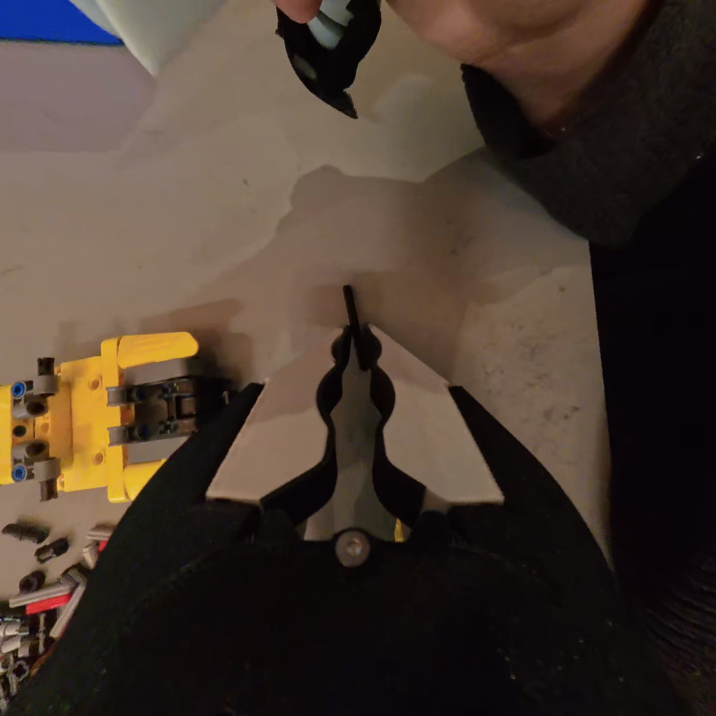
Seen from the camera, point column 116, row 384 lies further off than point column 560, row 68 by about 1 inch.
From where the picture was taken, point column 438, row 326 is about 7 inches away.
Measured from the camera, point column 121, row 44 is 7 inches away.
